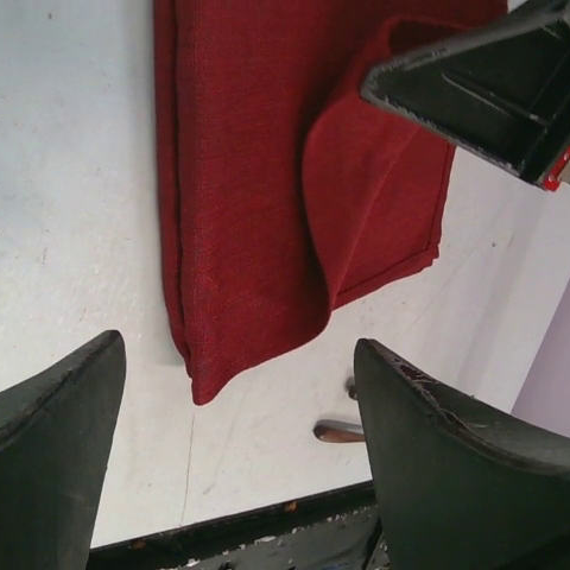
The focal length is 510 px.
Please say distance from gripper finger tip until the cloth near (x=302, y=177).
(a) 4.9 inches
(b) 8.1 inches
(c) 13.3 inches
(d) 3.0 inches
a
